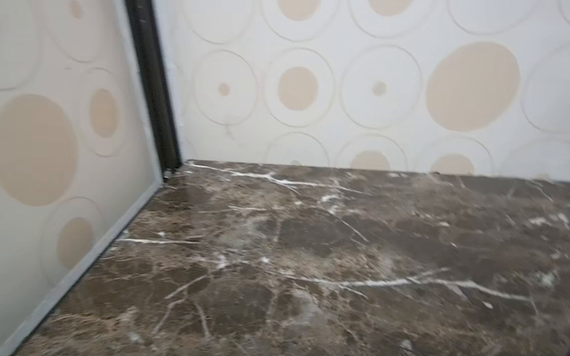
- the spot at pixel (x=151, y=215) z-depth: 39 cm
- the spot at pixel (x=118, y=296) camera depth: 28 cm
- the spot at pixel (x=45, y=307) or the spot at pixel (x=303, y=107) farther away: the spot at pixel (x=303, y=107)
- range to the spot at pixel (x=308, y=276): 31 cm
